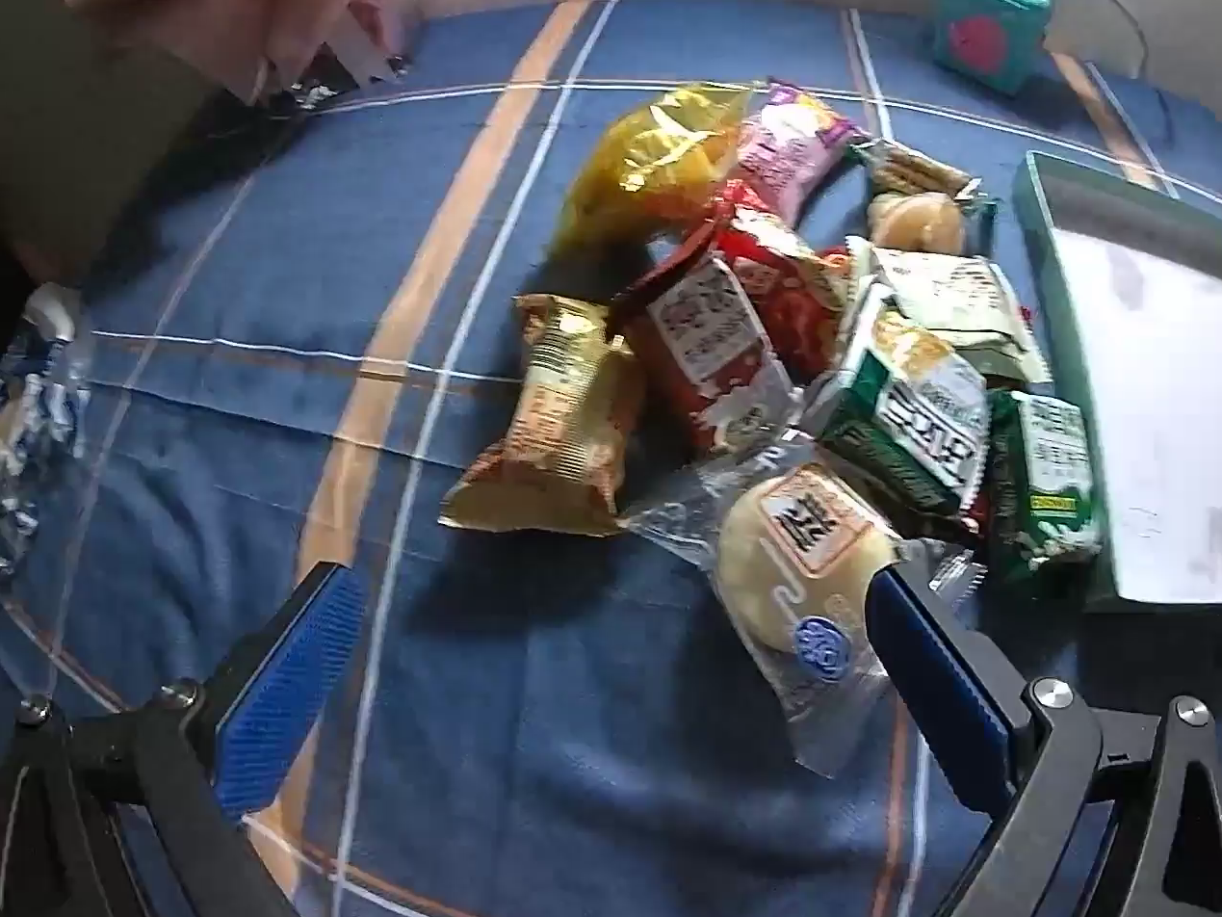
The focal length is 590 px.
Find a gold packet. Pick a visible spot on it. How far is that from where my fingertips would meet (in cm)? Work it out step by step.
Where the fingertips would meet: at (610, 551), depth ≈ 13.1 cm
Gold packet: at (558, 421), depth ≈ 19.0 cm
Ahead = object depth - fingertip depth = 19.0 - 13.1 = 5.9 cm
Right of the fingertips ≈ -1.7 cm
Down from the fingertips ≈ -2.7 cm
Distance = √(ahead² + right² + down²) = √(5.9² + (-1.7)² + (-2.7)²) = 6.7 cm
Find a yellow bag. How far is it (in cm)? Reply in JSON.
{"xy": [654, 161], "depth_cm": 20.4}
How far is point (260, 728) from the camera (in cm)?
6.6
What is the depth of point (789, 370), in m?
0.228
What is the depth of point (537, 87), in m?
0.359
